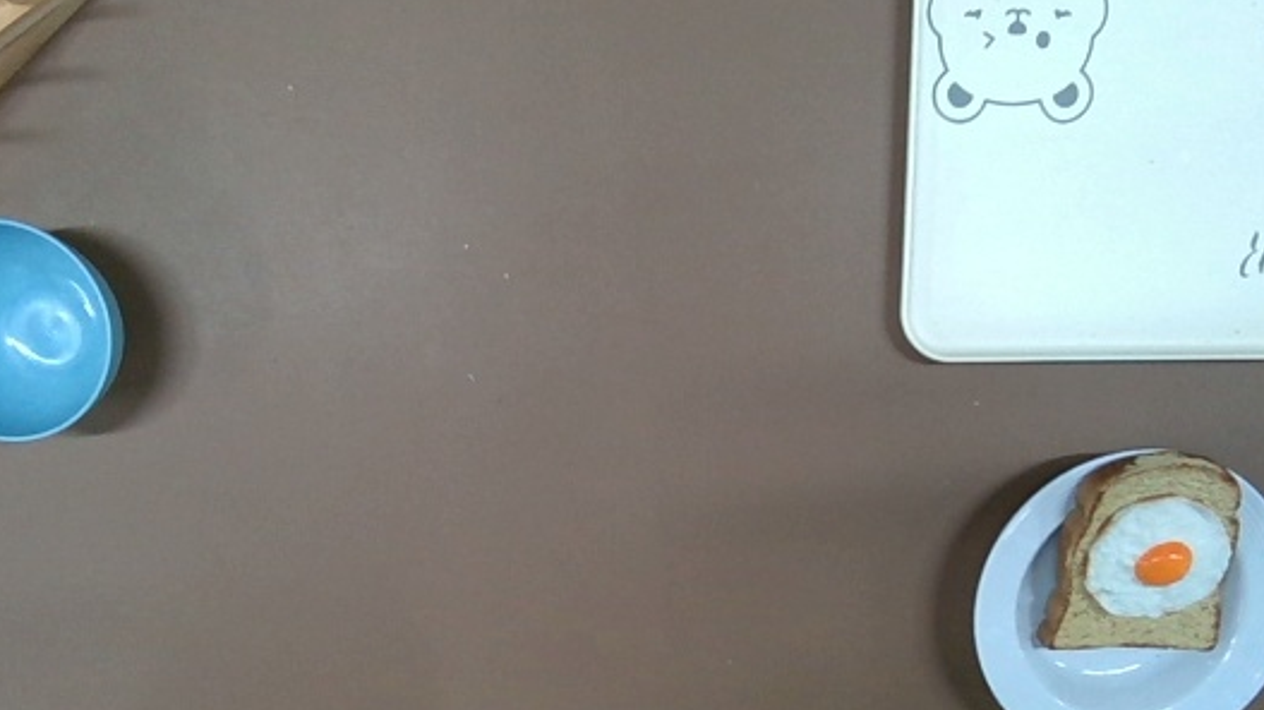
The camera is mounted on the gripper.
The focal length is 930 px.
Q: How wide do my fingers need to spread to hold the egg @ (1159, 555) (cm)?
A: 9.0 cm
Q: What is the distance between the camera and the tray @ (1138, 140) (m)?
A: 0.605 m
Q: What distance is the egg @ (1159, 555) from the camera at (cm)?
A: 59.9 cm
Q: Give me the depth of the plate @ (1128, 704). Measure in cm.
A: 64.8 cm
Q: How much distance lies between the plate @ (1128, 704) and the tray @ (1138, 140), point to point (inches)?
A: 15.1 in
